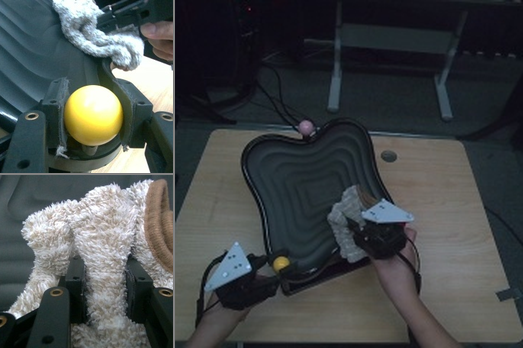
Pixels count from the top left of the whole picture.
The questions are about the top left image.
How broad is the yellow ball knob seen at (93,114)? (Unit: inches) Leave out the unit.
1.3
